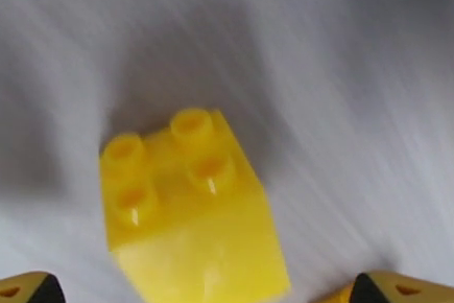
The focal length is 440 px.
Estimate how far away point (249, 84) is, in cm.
10.4
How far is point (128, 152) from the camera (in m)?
0.095
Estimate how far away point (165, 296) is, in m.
0.087
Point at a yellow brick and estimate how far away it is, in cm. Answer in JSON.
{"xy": [192, 238], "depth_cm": 8.1}
